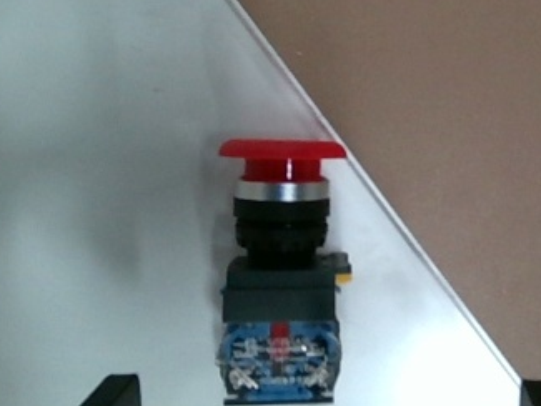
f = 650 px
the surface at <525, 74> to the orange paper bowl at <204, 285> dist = Not in frame.
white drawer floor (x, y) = <25, 125>
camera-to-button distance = 19.7 centimetres.
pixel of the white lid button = Can't see any white lid button.
